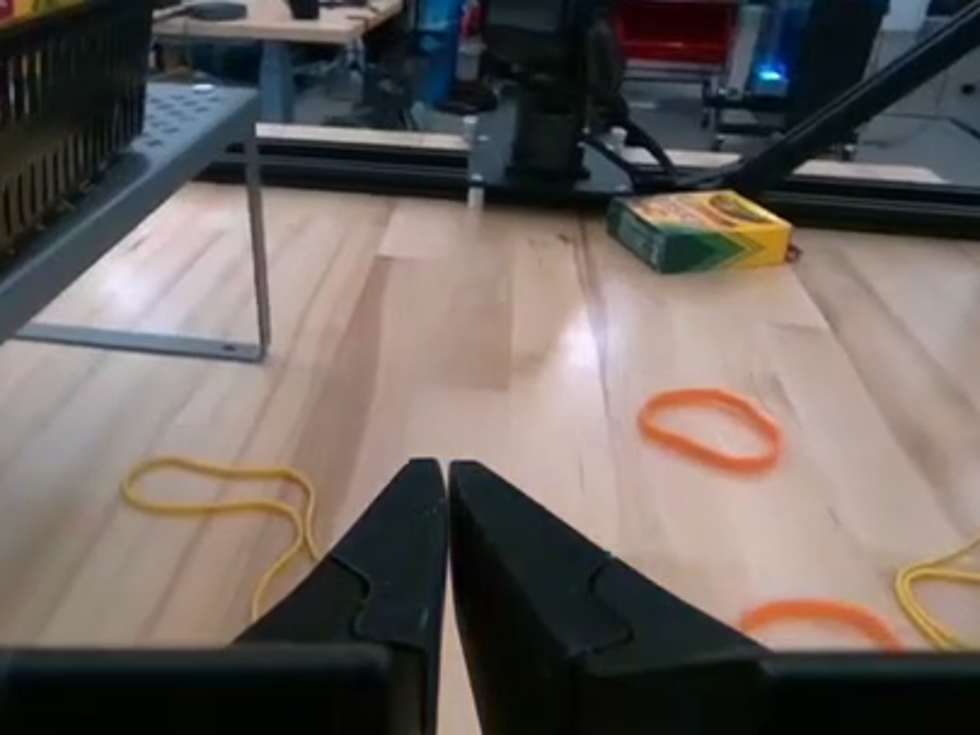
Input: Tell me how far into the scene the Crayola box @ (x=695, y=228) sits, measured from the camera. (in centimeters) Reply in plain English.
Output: Close to 50.9 centimeters.
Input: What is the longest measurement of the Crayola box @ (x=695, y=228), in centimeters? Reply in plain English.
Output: 11.1 centimeters.
